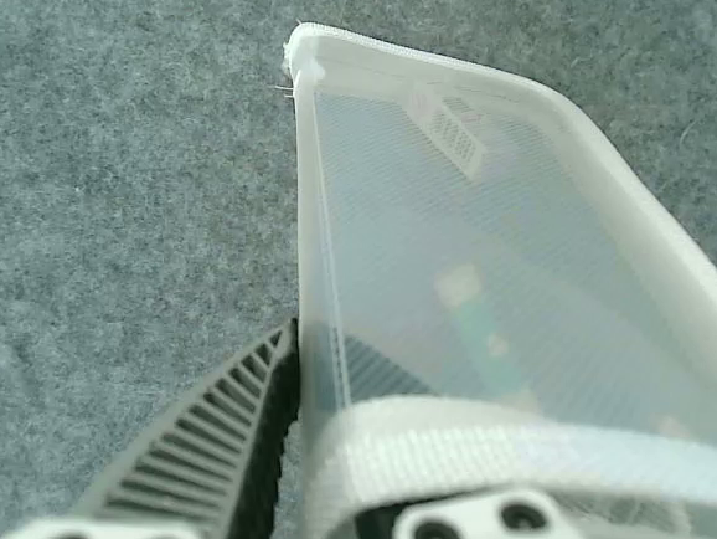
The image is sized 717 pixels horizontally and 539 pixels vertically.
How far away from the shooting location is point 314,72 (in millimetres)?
237

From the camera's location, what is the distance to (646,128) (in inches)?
10.04

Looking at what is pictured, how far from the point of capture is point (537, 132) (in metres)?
0.251

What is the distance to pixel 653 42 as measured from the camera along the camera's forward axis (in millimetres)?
253

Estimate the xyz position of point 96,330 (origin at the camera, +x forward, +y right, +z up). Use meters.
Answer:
(0.231, -0.108, -0.025)

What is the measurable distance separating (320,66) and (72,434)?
184 millimetres

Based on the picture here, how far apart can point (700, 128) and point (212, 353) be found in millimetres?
241

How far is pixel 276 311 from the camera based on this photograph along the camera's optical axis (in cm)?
23.9

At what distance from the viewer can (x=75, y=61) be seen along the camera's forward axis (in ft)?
0.741

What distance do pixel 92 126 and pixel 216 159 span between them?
0.050 metres

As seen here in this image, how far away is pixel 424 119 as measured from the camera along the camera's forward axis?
9.57 inches

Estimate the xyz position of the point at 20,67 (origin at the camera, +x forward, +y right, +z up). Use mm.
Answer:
(223, -133, 80)

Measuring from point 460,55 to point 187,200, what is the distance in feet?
0.435

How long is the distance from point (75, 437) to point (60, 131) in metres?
0.125

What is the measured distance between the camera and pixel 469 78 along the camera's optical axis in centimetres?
24.4

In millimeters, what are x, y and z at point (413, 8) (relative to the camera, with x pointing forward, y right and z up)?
(242, 24, 112)

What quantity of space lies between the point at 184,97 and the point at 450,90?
0.370ft

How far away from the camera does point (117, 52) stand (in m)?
0.228
